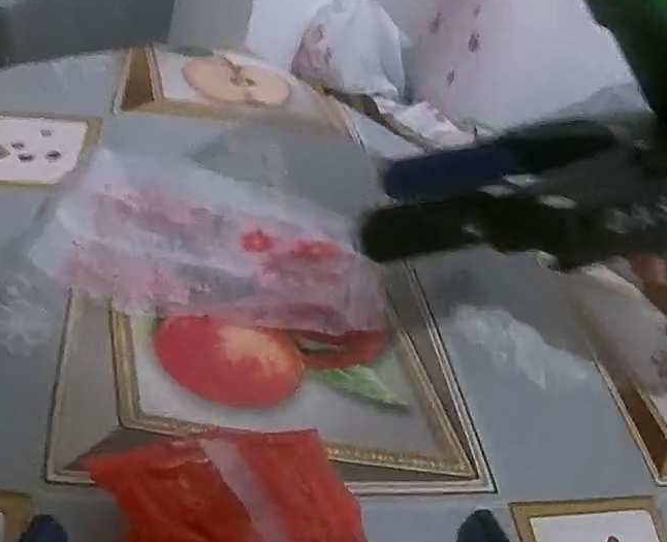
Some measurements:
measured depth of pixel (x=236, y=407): 19 cm.
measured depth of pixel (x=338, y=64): 143 cm.
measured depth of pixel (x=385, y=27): 148 cm.
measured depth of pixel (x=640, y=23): 18 cm.
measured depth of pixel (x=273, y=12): 128 cm.
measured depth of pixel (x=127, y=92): 33 cm.
